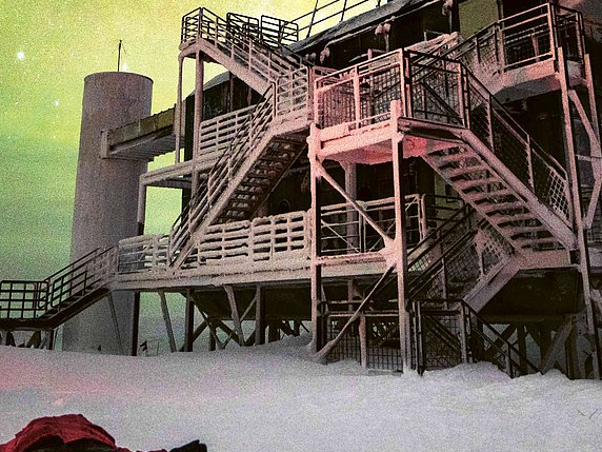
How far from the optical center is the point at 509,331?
1794cm

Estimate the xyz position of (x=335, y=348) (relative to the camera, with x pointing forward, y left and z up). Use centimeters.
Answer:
(1597, -66, -244)

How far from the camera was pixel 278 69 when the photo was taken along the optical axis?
22092 mm

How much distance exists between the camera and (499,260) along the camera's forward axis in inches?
641

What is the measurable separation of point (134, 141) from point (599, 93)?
16.5 meters

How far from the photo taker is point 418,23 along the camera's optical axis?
21.3 m

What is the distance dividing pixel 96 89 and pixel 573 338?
65.5 ft

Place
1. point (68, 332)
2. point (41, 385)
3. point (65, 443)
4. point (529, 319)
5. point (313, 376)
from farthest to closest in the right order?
1. point (68, 332)
2. point (529, 319)
3. point (313, 376)
4. point (41, 385)
5. point (65, 443)

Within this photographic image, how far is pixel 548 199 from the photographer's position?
16499 mm

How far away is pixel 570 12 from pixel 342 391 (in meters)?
11.5

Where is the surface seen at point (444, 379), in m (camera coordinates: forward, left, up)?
(11.55, -2.06, -2.20)

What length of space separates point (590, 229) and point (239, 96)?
1326 centimetres

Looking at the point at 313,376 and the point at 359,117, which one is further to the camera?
the point at 359,117

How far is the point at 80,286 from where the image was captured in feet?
83.0

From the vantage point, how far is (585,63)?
1643 cm

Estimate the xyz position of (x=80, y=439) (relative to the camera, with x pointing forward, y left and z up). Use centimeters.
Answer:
(485, 140, -133)

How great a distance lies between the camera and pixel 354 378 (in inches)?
464

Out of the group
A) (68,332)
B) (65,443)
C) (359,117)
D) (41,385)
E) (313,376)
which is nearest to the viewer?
(65,443)

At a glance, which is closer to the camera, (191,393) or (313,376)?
(191,393)

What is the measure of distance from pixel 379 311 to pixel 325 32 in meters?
10.8

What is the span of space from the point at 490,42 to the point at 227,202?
8005mm

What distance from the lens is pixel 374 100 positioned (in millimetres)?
16165

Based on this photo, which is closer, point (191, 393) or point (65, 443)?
point (65, 443)
